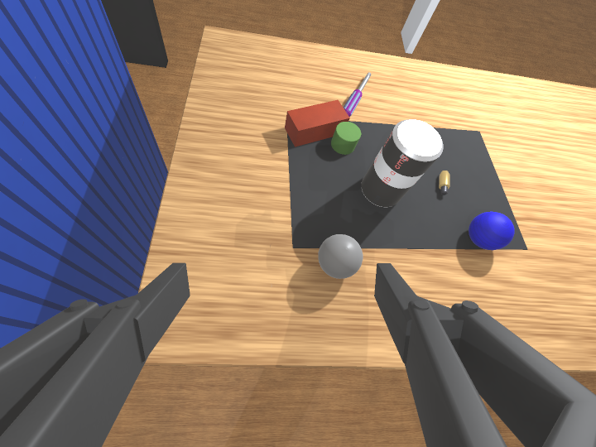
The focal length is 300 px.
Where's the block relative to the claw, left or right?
Right.
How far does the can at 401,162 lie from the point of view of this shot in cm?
37.0cm.
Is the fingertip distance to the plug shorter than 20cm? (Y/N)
N.
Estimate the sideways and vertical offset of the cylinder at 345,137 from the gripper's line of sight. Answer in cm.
7.5cm right, then 5.1cm up.
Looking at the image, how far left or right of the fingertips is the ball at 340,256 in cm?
5.4cm right.
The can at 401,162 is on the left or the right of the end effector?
Right.
